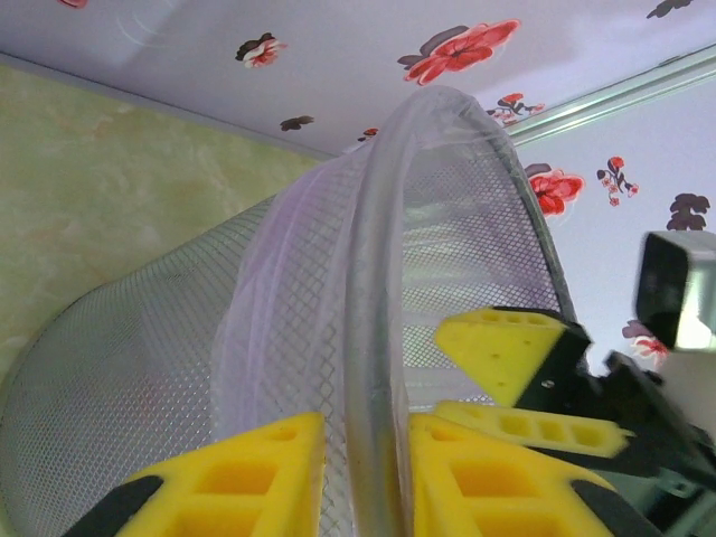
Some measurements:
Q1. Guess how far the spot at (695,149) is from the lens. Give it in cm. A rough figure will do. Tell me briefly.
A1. 59 cm or so.

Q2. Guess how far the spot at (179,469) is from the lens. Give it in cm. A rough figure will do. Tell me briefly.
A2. 7 cm or so.

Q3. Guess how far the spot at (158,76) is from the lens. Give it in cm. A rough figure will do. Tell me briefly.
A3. 38 cm or so.

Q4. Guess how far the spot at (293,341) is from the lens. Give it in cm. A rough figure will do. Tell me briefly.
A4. 11 cm or so.

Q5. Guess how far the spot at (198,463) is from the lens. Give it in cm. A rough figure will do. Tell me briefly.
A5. 7 cm or so.

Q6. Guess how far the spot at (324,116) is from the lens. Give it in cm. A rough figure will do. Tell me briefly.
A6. 52 cm or so.

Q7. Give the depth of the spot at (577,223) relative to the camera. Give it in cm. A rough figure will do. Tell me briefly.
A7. The depth is 67 cm.

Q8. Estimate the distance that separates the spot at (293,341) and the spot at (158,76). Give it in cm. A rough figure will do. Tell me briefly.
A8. 36 cm or so.

